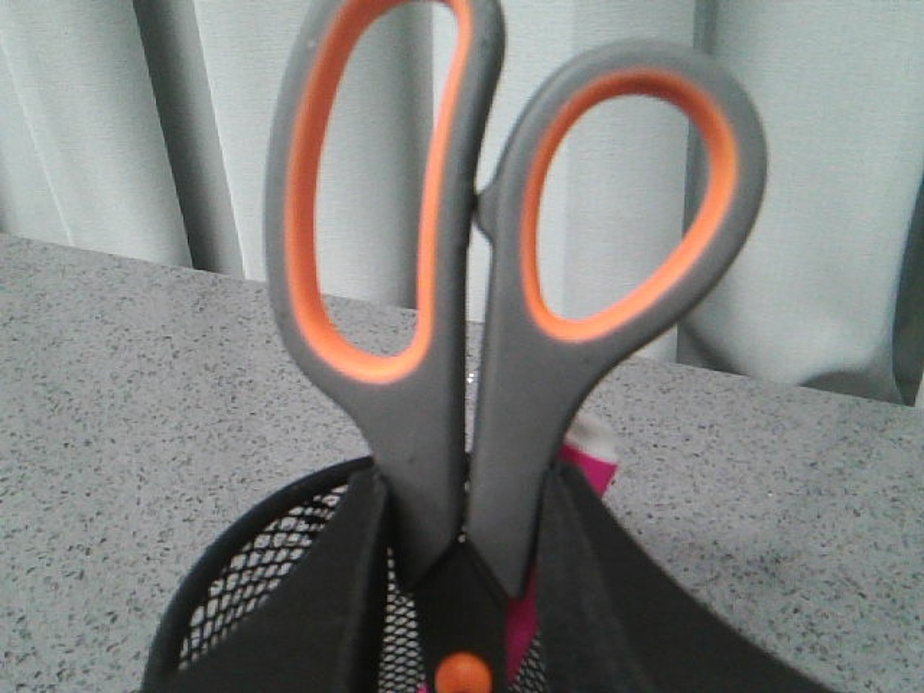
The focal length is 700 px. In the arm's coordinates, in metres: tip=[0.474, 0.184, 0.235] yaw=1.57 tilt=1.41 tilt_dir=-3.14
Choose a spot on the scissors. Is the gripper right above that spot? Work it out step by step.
Scissors: pixel (517, 368)
Spot straight below the gripper: (471, 523)
Offset right in the image ≈ 0.006 m
Offset up in the image ≈ -0.003 m
Image right, in the arm's axes = (cos(yaw), sin(yaw)) = (cos(1.57), sin(1.57)) = (0.001, 1.000)
Image up, in the arm's axes = (-sin(yaw), cos(yaw)) = (-1.000, 0.001)
Move = offset right × image right + offset up × image up = 0.006 × (0.001, 1.000) + (-0.003) × (-1.000, 0.001) = (0.003, 0.006) m
Goal = tip + move = (0.474, 0.184) + (0.003, 0.006) = (0.477, 0.190) m
Distance to move = √(0.003² + 0.006²) = 0.007 m
Lined up (within 0.02 m)? 0.007 < 0.02, so yes
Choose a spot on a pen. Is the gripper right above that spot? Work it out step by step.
Pen: pixel (586, 462)
Spot straight below the gripper: (471, 523)
Offset right in the image ≈ 0.019 m
Offset up in the image ≈ 0.007 m
Image right, in the arm's axes = (cos(yaw), sin(yaw)) = (cos(1.57), sin(1.57)) = (0.001, 1.000)
Image up, in the arm's axes = (-sin(yaw), cos(yaw)) = (-1.000, 0.001)
Move = offset right × image right + offset up × image up = 0.019 × (0.001, 1.000) + 0.007 × (-1.000, 0.001) = (-0.007, 0.019) m
Goal = tip + move = (0.474, 0.184) + (-0.007, 0.019) = (0.467, 0.203) m
Distance to move = √((-0.007)² + 0.019²) = 0.02025 m
Lined up (within 0.02 m)? 0.02025 ≥ 0.02, so no
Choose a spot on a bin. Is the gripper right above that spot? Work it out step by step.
Bin: pixel (244, 578)
Spot straight below the gripper: (471, 523)
Offset right in the image ≈ -0.045 m
Offset up in the image ≈ 0.012 m, ignoring height (the point only appears below the landing spot because of the viewpoint)
Image right, in the arm's axes = (cos(yaw), sin(yaw)) = (cos(1.57), sin(1.57)) = (0.001, 1.000)
Image up, in the arm's axes = (-sin(yaw), cos(yaw)) = (-1.000, 0.001)
Move = offset right × image right + offset up × image up = -0.045 × (0.001, 1.000) + 0.012 × (-1.000, 0.001) = (-0.012, -0.045) m
Goal = tip + move = (0.474, 0.184) + (-0.012, -0.045) = (0.462, 0.139) m
Distance to move = √((-0.012)² + (-0.045)²) = 0.047 m
Lined up (within 0.02 m)? 0.047 ≥ 0.02, so no
